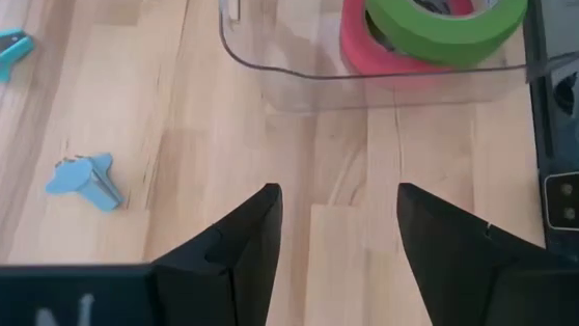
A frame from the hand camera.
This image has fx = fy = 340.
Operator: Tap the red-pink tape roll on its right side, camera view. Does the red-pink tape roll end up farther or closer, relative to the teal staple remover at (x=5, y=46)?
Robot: Closer.
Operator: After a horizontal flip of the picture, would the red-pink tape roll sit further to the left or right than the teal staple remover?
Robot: Left.
